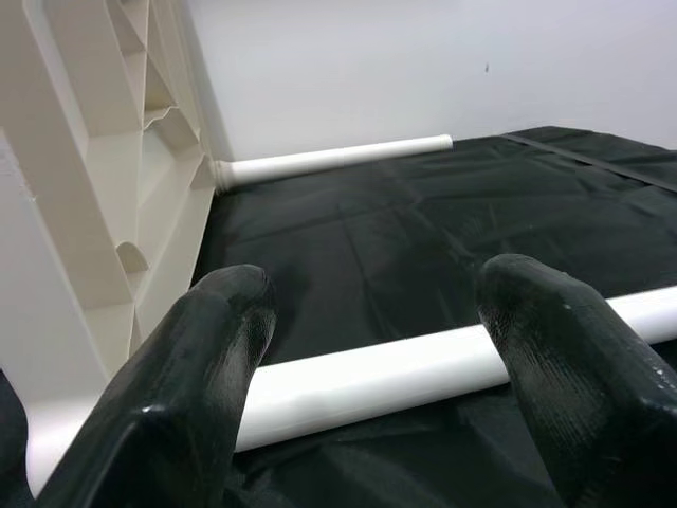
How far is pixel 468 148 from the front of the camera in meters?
0.74

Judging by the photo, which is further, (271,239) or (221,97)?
(221,97)

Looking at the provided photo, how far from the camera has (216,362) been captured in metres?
0.07

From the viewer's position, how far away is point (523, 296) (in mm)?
82

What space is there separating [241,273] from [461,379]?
0.580 ft

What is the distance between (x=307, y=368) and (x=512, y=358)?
6.40 inches

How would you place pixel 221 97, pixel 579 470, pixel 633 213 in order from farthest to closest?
pixel 221 97
pixel 633 213
pixel 579 470

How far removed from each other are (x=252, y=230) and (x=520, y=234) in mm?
295

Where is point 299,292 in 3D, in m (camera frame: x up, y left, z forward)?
(-0.035, 0.037, 0.359)

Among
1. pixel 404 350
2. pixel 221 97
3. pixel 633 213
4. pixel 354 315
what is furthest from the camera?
pixel 221 97

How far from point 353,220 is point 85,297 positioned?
1.080ft

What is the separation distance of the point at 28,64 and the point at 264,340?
0.17m

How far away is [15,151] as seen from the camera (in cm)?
15.5

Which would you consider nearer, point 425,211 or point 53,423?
point 53,423

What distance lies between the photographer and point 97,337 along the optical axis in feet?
0.65

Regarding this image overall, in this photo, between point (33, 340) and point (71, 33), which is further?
point (71, 33)

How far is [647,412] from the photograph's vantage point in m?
0.06

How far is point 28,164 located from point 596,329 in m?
0.19

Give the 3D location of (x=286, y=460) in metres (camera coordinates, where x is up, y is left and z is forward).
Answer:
(-0.106, 0.030, 0.215)

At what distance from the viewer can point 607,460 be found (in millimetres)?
60

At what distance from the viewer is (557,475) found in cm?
7.1

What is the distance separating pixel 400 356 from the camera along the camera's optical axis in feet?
0.79

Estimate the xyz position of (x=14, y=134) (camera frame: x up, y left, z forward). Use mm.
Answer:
(42, 122, 156)
